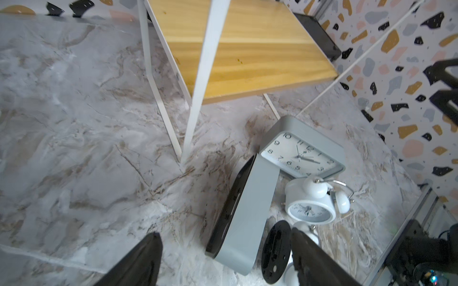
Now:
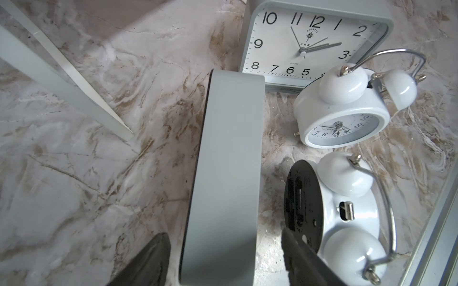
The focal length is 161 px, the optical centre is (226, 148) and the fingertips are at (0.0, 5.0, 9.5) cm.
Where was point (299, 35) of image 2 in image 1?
[299, 149]
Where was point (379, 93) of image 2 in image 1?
[332, 200]
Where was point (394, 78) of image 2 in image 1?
[340, 195]
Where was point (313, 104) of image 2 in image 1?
[298, 190]
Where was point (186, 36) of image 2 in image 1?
[234, 114]
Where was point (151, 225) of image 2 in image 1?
[175, 225]
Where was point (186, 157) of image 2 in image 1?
[211, 189]
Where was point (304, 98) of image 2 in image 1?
[293, 184]
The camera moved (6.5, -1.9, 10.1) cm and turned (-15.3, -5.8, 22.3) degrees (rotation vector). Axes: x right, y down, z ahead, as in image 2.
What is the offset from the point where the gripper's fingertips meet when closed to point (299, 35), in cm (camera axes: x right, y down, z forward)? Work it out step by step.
In image 1: (299, 149)
Lens distortion: small, but non-square pixels can throw off triangulation
Depth ≈ 17.0 cm
Right of the camera ≈ 7.7 cm
Down from the camera ≈ -11.2 cm
From the fingertips = (right, down, depth) − fingertips = (7.7, -11.2, 17.0) − (0.0, 5.0, 9.5) = (7.7, -16.2, 7.5) cm
Is that point where the fingertips would close? no
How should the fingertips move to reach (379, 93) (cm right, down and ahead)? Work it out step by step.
In image 1: (332, 200)
Lens distortion: small
Corrected for the turn = (332, 200) rotated by (15.3, 5.8, -22.3) degrees = (359, 109)
Disparity in x = 359 − 379 = -20 px
Pixels from centre = 359 − 226 = 133 px
Depth = (focal length × move right − pixels from centre × move ahead) / disparity = (161 × 6.5 − 133 × 10.1) / (-20) = (1046.5 − 1343.3) / (-20) = -296.8 / (-20) = 14.8 cm
Right of the camera ≈ 14.1 cm
Down from the camera ≈ -4.8 cm
From the fingertips = (right, down, depth) − fingertips = (14.1, -4.8, 14.8) − (0.0, 5.0, 9.5) = (14.1, -9.8, 5.3) cm
Is that point where the fingertips would close? no
